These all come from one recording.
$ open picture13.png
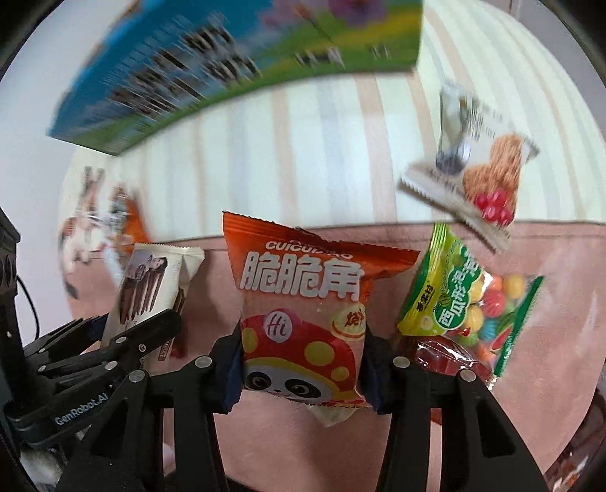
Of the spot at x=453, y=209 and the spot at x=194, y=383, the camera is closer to the spot at x=194, y=383.
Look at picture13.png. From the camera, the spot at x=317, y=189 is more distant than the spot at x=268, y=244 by 52 mm.
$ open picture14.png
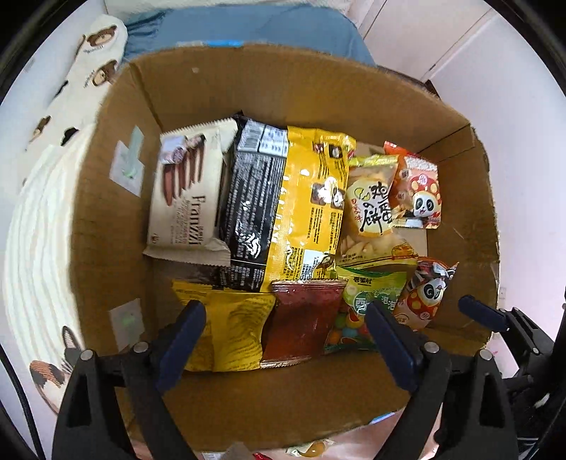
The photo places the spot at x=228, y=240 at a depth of 144 mm.
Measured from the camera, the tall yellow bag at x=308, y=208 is 157 mm away.
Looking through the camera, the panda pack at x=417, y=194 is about 186 mm away.
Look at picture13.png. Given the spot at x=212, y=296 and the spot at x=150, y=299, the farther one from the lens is the spot at x=212, y=296.
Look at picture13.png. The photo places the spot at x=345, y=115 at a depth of 132 mm.
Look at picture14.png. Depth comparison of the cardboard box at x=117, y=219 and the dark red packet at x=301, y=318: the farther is the dark red packet.
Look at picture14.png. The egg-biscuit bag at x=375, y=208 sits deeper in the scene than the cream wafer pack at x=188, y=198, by 26 mm.
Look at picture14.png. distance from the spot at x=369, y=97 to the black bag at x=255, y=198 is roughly 130 mm
